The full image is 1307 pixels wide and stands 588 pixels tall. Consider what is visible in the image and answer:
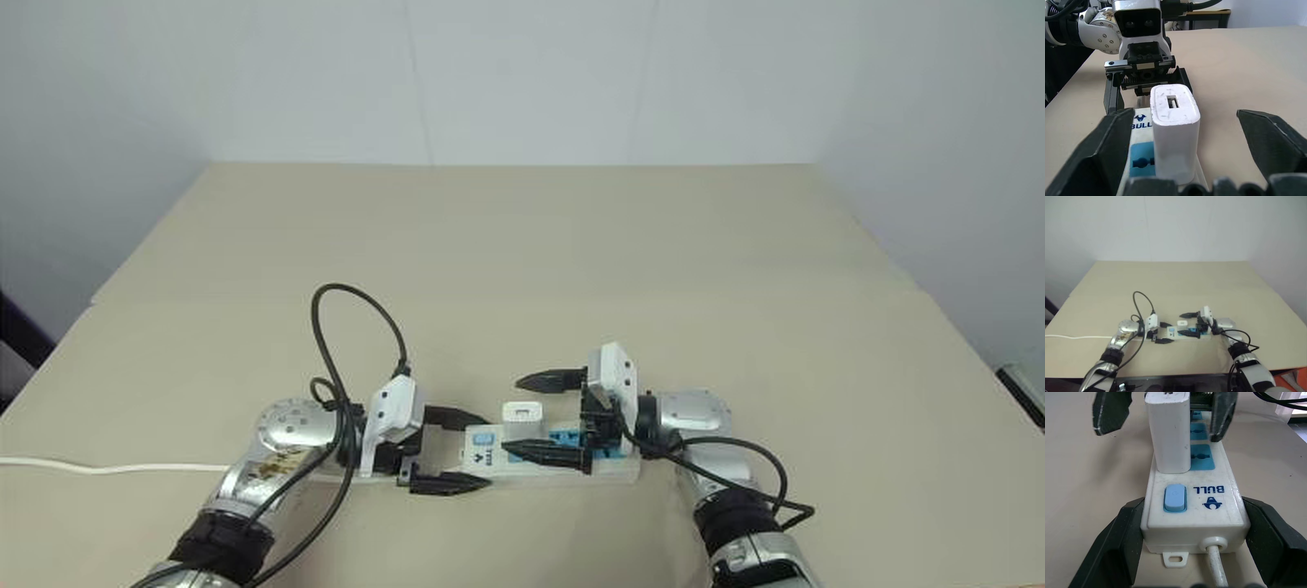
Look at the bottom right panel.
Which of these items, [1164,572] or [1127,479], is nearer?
[1164,572]

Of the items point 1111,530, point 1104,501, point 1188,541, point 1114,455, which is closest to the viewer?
point 1111,530

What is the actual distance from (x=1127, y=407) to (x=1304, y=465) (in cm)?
16.9

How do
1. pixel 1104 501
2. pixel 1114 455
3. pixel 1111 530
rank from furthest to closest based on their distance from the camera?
pixel 1114 455 > pixel 1104 501 > pixel 1111 530

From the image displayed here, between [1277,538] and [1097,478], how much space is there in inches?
5.72

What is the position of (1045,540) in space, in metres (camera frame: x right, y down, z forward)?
(-0.089, 0.034, 0.109)

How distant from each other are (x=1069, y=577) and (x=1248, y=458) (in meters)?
0.175

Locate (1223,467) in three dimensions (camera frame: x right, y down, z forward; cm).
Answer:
(3.3, -1.6, 11.1)

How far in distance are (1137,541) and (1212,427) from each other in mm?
71

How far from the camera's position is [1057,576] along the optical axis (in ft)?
0.309

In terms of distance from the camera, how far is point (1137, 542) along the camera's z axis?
8.0 centimetres

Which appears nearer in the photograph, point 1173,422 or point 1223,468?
point 1173,422

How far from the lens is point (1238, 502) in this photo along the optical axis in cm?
8.9

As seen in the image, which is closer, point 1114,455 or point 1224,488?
point 1224,488

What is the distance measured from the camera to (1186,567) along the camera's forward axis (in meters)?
0.096

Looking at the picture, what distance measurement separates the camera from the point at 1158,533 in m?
0.084

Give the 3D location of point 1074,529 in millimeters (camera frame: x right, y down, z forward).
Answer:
(-72, 28, 114)

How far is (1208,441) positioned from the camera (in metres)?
0.134

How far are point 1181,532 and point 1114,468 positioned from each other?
0.107 meters

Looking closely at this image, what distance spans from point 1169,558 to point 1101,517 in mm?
61

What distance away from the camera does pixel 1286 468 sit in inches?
6.01

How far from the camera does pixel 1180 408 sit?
0.078 m

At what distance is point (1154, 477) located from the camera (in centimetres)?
10.8
